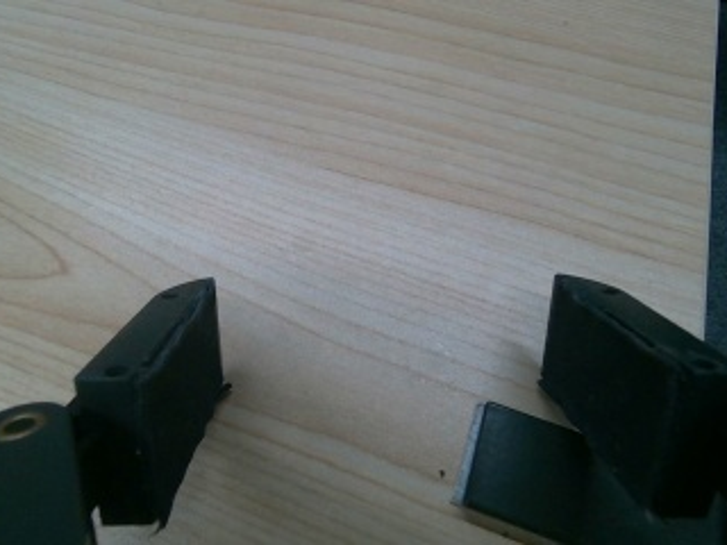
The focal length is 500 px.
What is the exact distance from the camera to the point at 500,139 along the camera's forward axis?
0.471 feet

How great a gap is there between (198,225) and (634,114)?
0.131 meters

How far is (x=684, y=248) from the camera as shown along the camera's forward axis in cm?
12.7

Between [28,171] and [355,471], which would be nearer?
[355,471]

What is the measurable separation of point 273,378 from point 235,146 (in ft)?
0.226

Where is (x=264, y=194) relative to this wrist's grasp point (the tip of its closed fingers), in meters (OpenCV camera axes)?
(-0.030, -0.027, 0.018)

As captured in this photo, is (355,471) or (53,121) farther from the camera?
(53,121)

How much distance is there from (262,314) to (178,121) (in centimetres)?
6.9

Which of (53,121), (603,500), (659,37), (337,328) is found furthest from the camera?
(659,37)

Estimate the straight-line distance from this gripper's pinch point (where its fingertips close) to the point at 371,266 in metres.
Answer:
0.011

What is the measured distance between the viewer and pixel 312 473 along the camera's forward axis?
9.7cm

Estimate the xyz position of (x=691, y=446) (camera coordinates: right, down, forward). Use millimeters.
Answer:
(42, 22, 65)

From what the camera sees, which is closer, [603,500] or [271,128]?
[603,500]

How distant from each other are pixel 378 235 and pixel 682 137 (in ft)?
0.317

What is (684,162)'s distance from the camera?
0.142 meters

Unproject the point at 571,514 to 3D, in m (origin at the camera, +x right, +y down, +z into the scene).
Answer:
(0.039, 0.045, 0.094)

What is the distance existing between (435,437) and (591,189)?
8.1 cm

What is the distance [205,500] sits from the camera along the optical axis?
0.307ft

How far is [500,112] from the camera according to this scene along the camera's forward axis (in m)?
0.149

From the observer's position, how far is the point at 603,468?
0.093m

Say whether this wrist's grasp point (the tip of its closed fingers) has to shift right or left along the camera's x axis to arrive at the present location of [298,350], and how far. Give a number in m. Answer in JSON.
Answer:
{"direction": "left", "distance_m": 0.018}

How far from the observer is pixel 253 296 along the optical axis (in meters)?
0.115

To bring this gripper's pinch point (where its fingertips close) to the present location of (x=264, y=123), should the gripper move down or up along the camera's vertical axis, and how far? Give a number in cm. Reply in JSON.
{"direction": "up", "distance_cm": 5.0}

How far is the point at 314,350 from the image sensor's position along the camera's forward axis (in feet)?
0.359

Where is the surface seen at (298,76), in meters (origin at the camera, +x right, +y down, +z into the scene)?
(-0.021, -0.062, 0.154)

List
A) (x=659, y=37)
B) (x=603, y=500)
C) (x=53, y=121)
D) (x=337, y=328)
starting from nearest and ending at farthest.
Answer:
1. (x=603, y=500)
2. (x=337, y=328)
3. (x=53, y=121)
4. (x=659, y=37)

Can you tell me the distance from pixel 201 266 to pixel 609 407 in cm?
9.1
